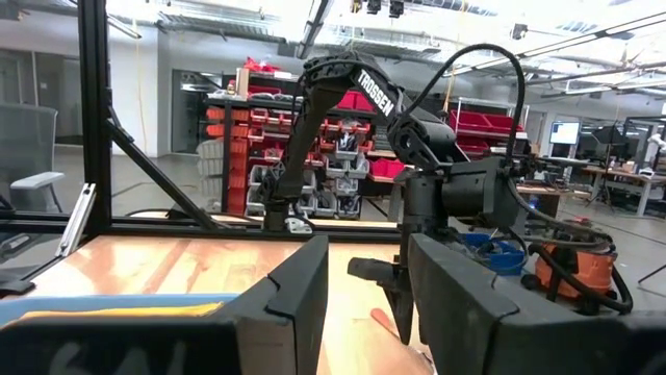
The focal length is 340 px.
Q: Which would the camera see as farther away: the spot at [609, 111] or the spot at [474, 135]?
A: The spot at [609, 111]
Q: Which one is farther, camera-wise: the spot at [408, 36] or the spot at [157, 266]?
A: The spot at [408, 36]
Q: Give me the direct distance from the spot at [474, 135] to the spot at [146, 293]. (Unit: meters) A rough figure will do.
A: Approx. 4.8 m
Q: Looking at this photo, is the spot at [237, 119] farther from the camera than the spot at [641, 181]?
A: No
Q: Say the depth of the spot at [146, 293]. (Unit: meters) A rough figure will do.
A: Approx. 0.5 m
